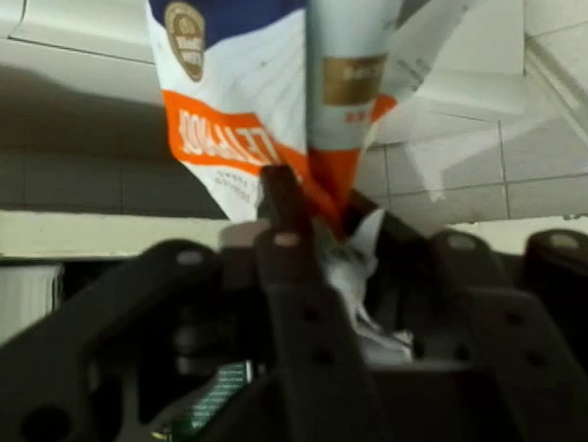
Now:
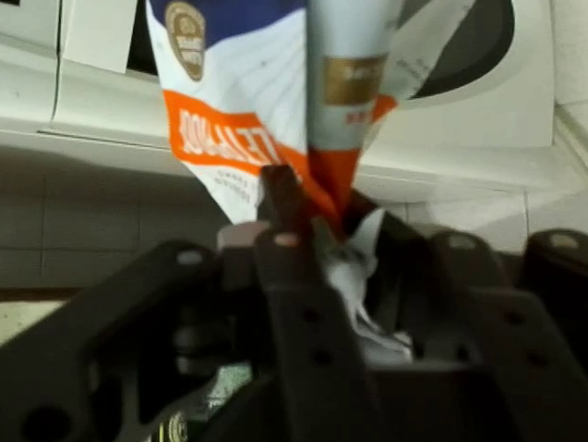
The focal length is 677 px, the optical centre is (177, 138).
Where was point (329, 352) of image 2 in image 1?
on the gripper
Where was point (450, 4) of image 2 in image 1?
moved
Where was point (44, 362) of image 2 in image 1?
on the gripper
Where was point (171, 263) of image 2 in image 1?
on the gripper
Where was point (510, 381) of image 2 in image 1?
on the gripper
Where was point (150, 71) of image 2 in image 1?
out of view
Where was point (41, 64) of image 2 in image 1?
out of view
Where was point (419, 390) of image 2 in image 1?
on the gripper
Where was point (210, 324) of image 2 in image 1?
on the gripper
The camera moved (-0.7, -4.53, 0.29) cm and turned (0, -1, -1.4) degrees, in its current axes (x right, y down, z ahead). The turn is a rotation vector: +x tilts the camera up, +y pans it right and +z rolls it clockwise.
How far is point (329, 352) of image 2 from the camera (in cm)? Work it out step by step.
In image 1: it moves with the camera, so can't triangulate
Estimated depth: about 8.9 cm
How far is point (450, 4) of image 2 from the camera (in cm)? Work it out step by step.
In image 1: it moved, so can't triangulate
Estimated depth: about 14.9 cm
